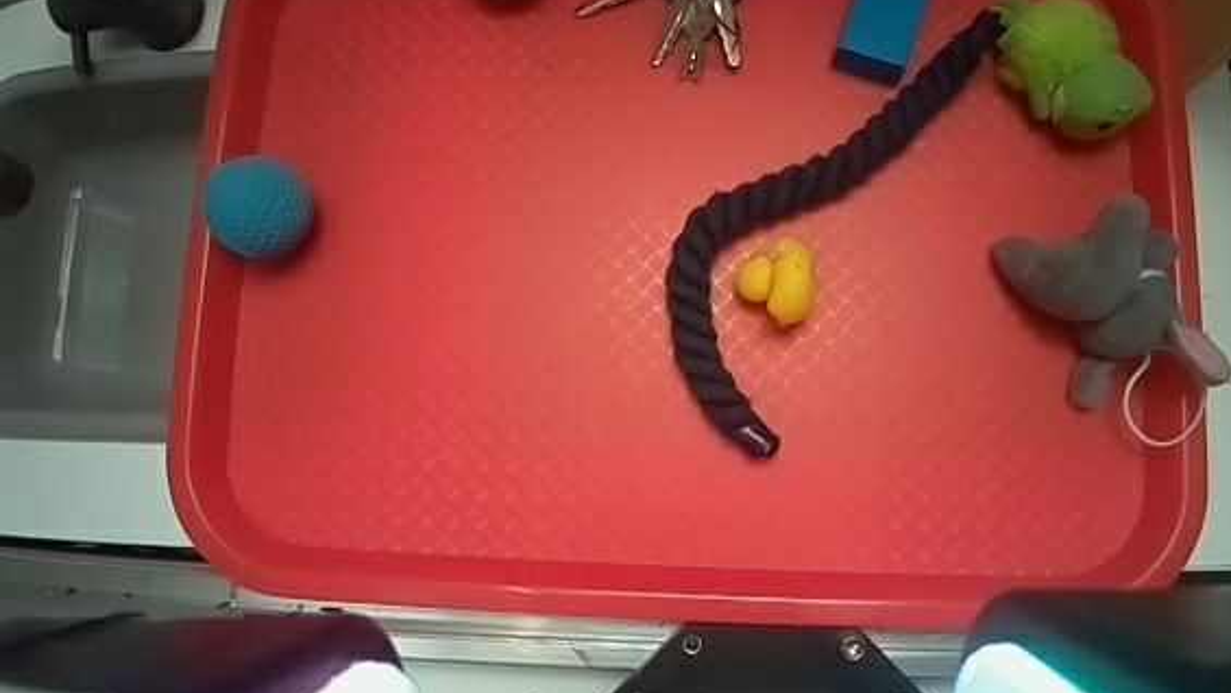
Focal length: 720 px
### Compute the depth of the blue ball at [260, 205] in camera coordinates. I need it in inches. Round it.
I'd say 11 in.

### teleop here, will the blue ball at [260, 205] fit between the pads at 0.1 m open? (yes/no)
yes

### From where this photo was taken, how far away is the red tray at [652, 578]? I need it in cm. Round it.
I'd estimate 29 cm.

